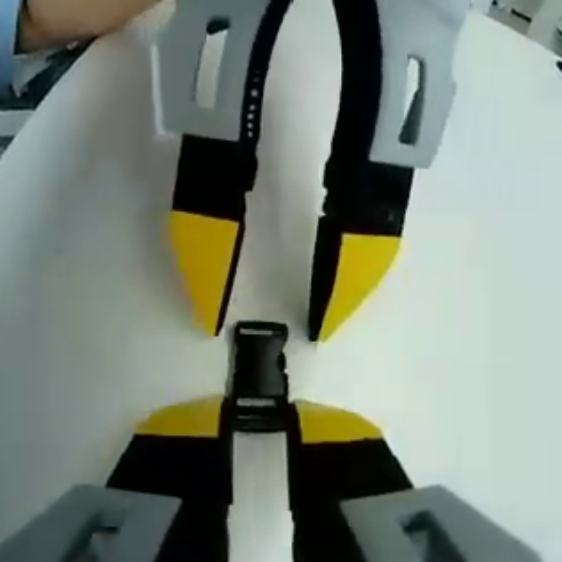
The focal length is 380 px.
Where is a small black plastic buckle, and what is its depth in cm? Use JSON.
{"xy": [256, 393], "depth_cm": 11.9}
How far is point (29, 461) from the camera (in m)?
0.096
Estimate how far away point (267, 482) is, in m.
0.107
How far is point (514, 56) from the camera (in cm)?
35.0
